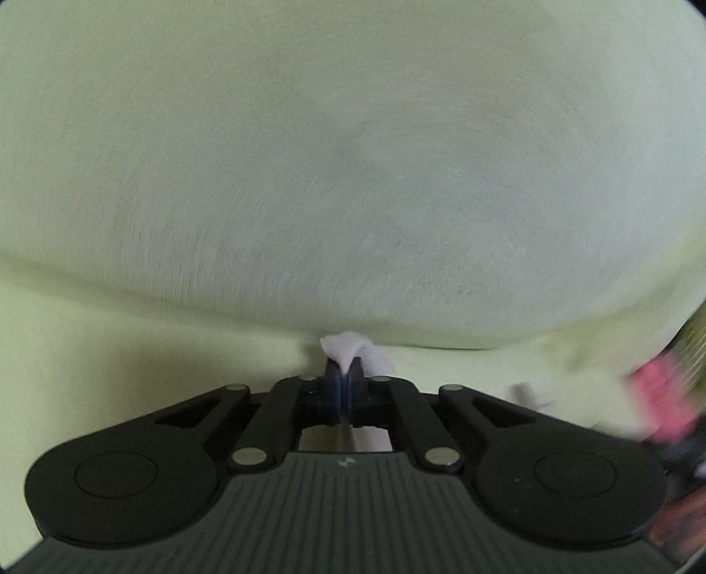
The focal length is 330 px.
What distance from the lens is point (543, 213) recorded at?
0.487 feet

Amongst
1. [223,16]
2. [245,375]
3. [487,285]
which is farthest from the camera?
[487,285]

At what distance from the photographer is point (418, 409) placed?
0.265 ft

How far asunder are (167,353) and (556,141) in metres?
0.197

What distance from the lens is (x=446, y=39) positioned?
8.1 cm

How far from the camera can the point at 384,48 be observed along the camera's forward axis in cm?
8.0

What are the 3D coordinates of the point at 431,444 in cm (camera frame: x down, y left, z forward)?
(3.5, -1.8, 6.4)

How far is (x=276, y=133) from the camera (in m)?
0.092

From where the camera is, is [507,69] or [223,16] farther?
[507,69]

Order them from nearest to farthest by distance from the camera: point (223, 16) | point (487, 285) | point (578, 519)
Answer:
point (578, 519), point (223, 16), point (487, 285)

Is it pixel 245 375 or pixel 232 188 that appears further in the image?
pixel 245 375

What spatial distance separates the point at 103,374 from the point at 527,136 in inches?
7.82

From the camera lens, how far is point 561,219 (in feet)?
0.512

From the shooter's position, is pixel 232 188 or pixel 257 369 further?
pixel 257 369

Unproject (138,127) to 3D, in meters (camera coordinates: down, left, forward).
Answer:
(-0.047, 0.064, 0.076)

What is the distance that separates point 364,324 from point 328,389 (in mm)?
72

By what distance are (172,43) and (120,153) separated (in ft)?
0.125

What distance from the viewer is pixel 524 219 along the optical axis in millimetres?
148

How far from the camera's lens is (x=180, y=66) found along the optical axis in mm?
69

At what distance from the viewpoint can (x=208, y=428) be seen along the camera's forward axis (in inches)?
2.65

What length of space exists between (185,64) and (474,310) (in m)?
0.193

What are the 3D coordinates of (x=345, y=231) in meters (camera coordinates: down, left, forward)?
(-0.020, 0.001, 0.126)

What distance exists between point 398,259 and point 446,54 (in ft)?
0.289
